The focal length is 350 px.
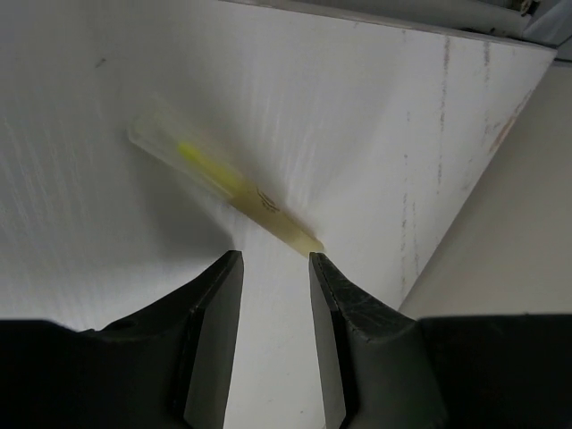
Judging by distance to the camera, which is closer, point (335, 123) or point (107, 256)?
point (107, 256)

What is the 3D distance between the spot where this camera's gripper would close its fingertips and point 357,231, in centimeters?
7.8

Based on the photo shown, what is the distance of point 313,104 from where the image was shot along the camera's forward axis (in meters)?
0.128

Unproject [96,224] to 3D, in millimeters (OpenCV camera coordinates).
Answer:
(-59, 2, 107)

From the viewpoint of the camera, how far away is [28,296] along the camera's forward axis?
10.7 centimetres

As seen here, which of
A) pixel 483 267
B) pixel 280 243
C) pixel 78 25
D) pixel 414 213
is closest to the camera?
pixel 78 25

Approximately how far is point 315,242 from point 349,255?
0.050 m

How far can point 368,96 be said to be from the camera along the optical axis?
0.470 feet

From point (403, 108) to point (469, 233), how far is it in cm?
24.3

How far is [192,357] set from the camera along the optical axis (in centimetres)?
7.3

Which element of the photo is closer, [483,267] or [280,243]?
[280,243]

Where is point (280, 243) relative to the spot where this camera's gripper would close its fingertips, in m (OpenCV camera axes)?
(0.002, -0.005, 0.021)

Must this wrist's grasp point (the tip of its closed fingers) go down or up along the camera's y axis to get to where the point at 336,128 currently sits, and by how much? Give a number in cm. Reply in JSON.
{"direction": "up", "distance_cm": 5.4}

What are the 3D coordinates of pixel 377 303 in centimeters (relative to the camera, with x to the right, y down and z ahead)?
(2.3, 2.1, 8.9)

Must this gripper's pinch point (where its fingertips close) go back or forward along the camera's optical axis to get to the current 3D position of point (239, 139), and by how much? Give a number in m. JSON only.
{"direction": "back", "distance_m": 0.031}

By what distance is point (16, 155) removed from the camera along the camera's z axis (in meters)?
0.083

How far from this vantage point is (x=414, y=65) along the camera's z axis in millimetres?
148

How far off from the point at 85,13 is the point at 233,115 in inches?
1.83

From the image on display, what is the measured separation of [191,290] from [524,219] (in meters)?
0.325

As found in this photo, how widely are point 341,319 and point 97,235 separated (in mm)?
80

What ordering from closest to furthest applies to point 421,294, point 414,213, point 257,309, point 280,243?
point 280,243
point 257,309
point 414,213
point 421,294

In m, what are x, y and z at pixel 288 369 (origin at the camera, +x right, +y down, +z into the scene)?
(0.000, 0.125, 0.290)

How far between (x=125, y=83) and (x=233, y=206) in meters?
0.058

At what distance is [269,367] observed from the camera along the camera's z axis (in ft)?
0.862

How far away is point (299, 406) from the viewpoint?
0.388m

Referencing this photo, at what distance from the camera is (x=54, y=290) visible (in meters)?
0.112
